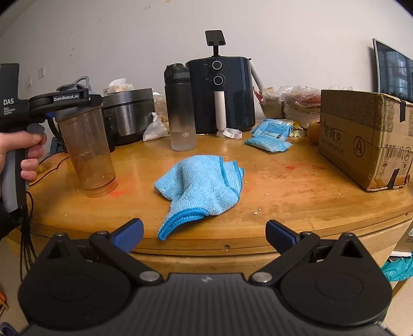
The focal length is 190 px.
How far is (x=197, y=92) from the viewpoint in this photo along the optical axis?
25.93 inches

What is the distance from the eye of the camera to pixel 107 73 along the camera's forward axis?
1.035 metres

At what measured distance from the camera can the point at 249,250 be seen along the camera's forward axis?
20.9 cm

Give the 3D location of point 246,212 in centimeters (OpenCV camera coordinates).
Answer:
(5.7, 5.1, 25.2)

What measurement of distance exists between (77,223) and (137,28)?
121.4 centimetres

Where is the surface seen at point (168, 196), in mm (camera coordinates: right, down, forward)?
(-55, 32, 287)

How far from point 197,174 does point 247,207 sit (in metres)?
0.087

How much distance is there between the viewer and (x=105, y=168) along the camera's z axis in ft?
1.061

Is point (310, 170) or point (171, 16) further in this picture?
point (171, 16)

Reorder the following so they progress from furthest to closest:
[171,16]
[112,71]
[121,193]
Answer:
[112,71], [171,16], [121,193]

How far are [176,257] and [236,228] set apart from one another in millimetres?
82

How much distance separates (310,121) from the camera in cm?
54.7

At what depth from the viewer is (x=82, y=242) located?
0.267ft

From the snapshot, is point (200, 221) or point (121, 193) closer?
point (200, 221)

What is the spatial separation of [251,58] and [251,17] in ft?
0.923

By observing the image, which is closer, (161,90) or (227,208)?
(227,208)

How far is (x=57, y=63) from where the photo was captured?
3.254 ft

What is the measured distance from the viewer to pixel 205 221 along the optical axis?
0.242 metres

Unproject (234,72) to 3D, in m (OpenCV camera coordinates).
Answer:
(0.106, -0.366, 0.618)

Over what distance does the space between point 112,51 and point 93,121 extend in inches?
42.60

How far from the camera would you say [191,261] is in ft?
0.698

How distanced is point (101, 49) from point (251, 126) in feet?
3.715

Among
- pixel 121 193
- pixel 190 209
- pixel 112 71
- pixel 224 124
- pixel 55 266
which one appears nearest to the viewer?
pixel 55 266
